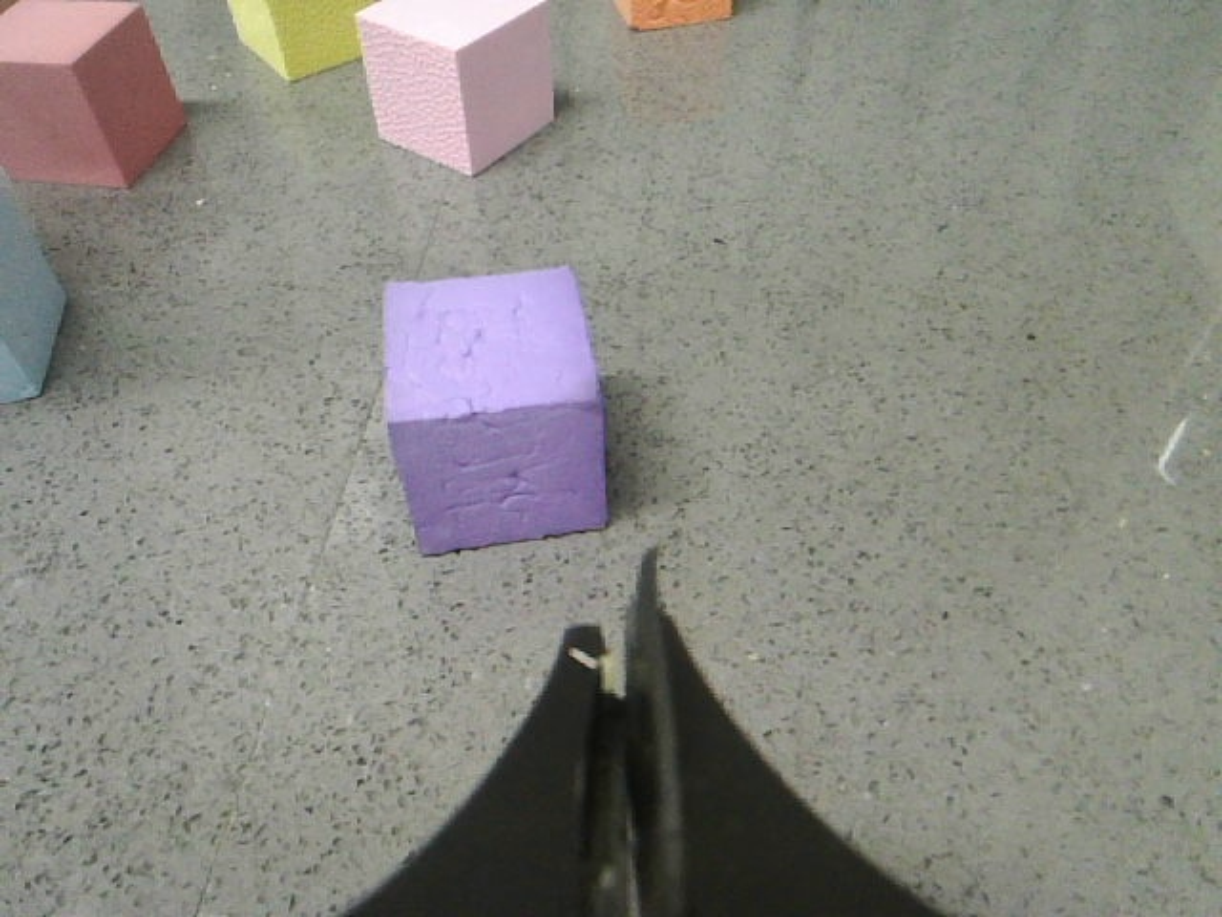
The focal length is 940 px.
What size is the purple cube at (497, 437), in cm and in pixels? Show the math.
True span ≈ 8.1 cm
Edges: (480, 277), (509, 541)
Span in the image = sqrt((509 - 480)^2 + (541 - 277)^2) = 266 px
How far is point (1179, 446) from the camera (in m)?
0.313
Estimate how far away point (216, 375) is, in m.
0.349
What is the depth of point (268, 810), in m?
0.239
